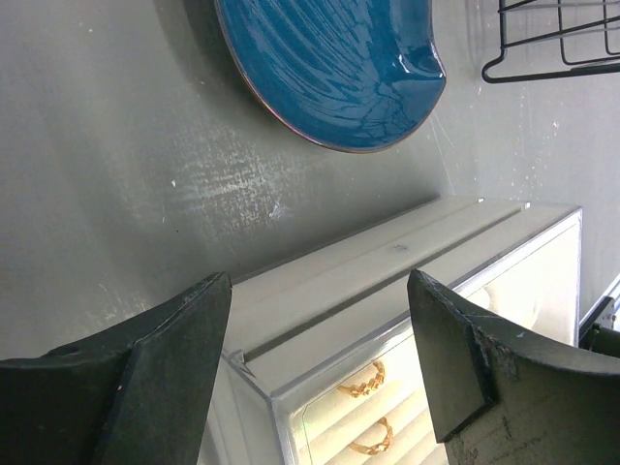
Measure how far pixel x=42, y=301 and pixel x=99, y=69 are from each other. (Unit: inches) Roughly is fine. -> 4 inches
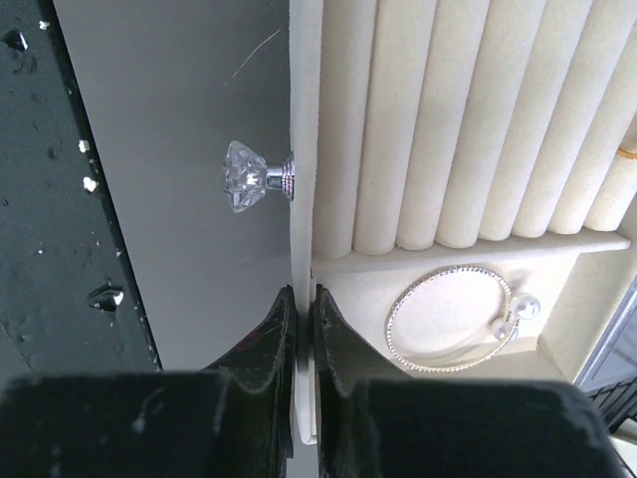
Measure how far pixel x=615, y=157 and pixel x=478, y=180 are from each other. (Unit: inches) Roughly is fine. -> 3 inches
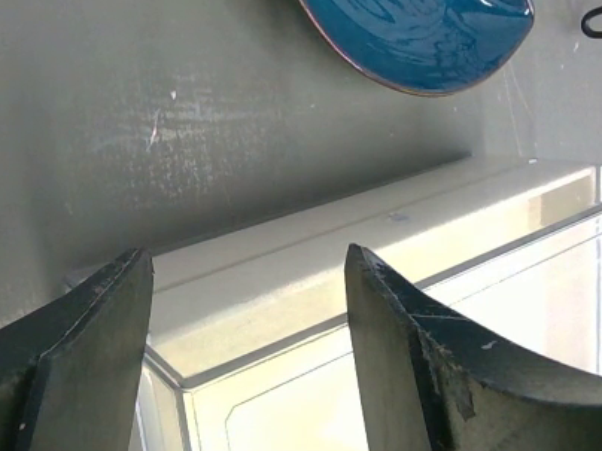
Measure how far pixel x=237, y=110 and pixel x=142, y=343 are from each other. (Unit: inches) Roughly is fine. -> 5 inches
